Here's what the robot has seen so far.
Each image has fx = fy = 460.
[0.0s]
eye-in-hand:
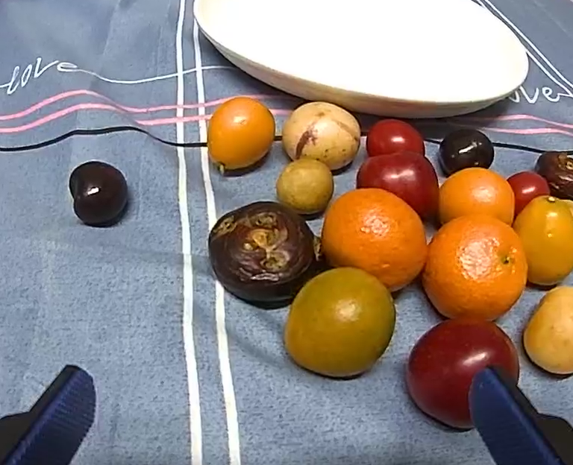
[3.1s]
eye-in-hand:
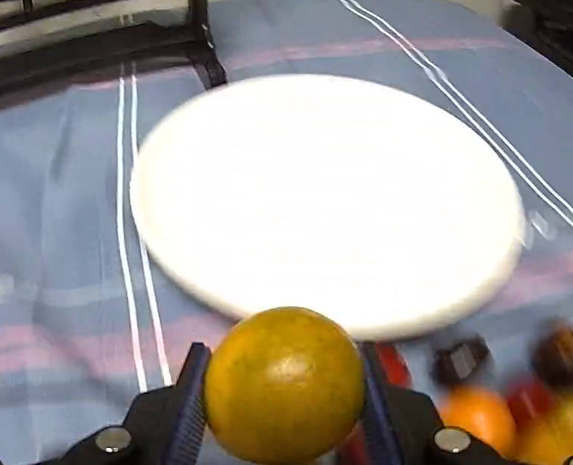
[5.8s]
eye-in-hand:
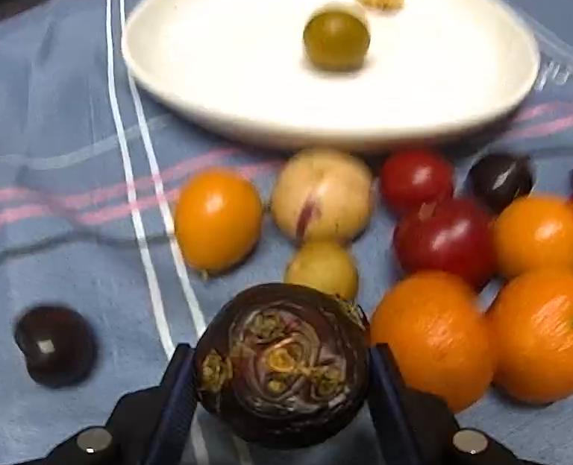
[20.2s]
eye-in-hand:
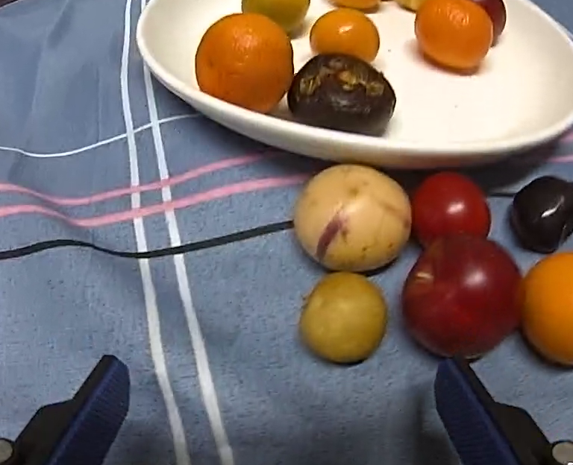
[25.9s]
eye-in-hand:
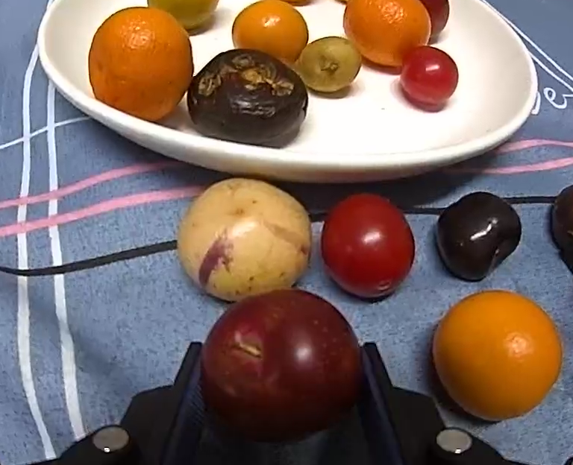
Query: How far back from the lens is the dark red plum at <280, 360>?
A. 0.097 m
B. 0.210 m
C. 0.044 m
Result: A.
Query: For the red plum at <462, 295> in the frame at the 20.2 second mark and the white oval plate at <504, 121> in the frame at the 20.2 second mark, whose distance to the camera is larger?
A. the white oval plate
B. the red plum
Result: A.
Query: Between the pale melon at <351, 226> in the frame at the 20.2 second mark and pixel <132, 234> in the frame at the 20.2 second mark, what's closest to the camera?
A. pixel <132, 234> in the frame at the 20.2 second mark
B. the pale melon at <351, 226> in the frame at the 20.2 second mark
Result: B.
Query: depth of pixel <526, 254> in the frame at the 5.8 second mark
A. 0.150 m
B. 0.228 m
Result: A.
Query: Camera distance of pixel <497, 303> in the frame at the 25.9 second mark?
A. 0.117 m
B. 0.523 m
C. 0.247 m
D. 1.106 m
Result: A.
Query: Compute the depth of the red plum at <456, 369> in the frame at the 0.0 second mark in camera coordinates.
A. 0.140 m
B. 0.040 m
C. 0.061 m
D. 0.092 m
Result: A.
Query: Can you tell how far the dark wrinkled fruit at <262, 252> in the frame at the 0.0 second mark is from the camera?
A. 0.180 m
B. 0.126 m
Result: A.
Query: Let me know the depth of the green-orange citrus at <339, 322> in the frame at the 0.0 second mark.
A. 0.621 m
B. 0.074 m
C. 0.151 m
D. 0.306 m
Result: C.
